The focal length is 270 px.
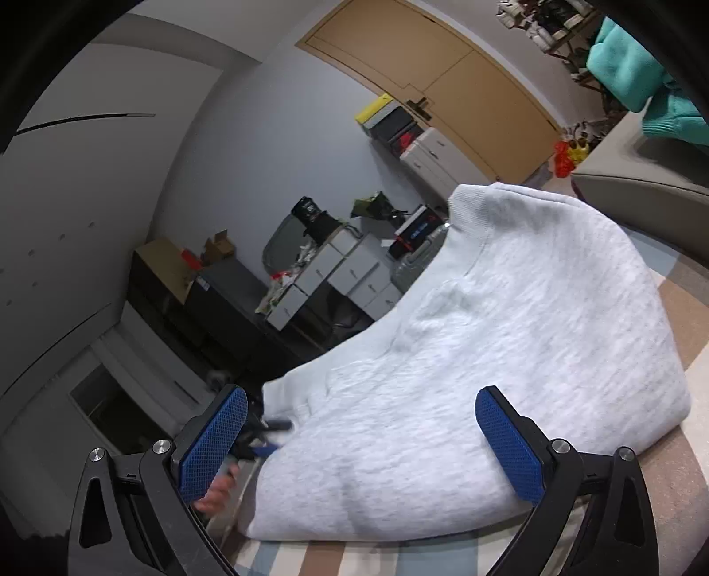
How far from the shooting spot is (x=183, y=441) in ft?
0.21

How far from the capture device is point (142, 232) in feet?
6.76

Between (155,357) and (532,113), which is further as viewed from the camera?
(155,357)

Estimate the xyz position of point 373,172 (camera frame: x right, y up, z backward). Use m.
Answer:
(0.088, 0.946, -1.752)

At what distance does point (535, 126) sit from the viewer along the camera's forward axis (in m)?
1.33

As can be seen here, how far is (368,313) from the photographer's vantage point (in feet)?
5.75

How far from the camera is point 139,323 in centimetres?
228.8

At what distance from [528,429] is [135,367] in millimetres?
3362

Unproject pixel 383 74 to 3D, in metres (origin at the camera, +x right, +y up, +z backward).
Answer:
(0.158, 1.653, -1.413)

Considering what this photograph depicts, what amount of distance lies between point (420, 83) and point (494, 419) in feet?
6.90

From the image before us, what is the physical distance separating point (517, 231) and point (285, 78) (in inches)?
89.46

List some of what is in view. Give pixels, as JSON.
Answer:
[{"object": "sweatshirt", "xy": [509, 354]}, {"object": "teal garment", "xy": [638, 75]}]

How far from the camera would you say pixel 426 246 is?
1.26 meters

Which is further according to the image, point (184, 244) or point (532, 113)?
point (184, 244)

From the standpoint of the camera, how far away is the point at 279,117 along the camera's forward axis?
1.66 m

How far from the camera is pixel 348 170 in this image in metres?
1.77

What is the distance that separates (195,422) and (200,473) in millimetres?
18

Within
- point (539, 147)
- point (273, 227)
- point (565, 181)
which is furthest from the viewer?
point (273, 227)
